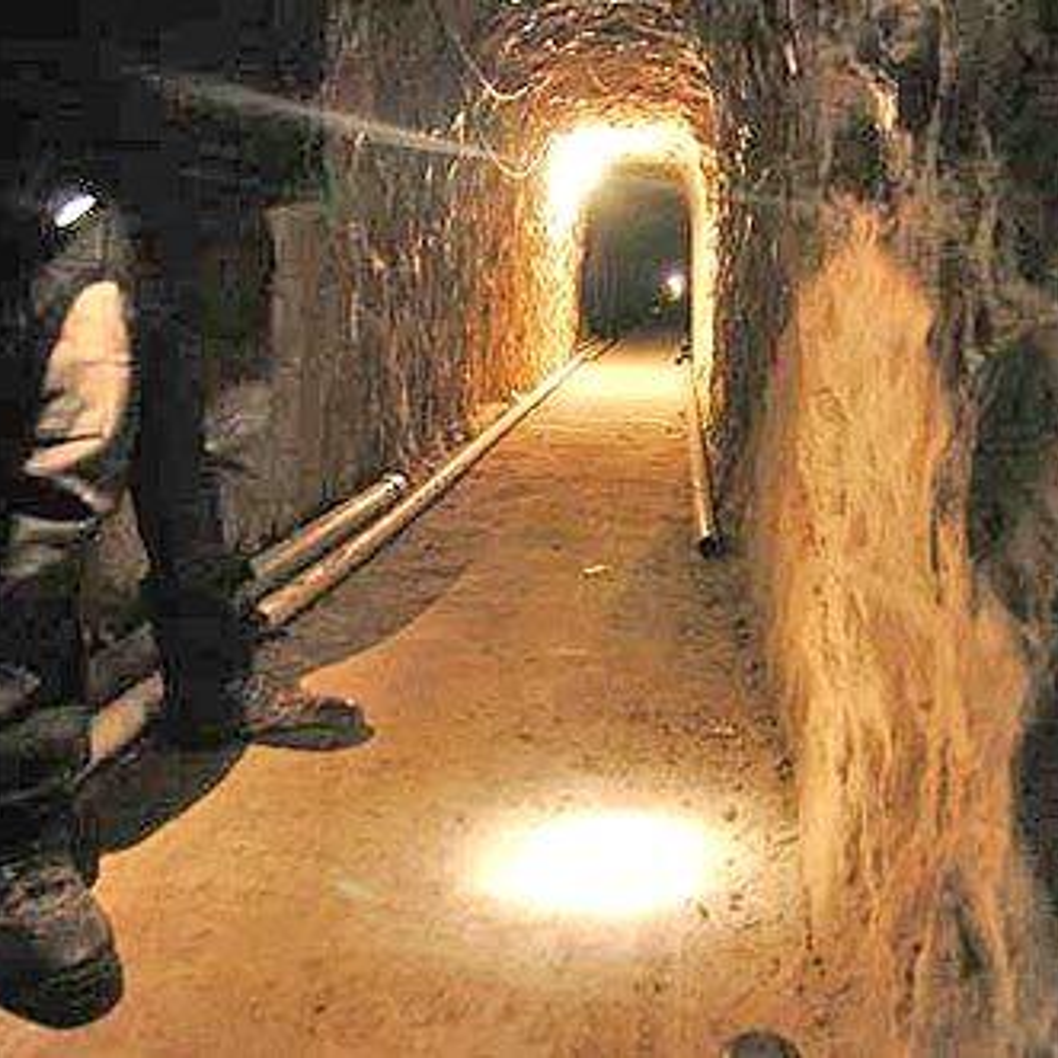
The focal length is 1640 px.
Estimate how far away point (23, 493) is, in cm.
160.7
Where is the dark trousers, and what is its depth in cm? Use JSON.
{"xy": [43, 484], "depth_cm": 160.8}
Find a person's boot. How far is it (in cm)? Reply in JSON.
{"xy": [231, 679], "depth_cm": 213.5}
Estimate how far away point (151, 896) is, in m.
1.823
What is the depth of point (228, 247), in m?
2.064
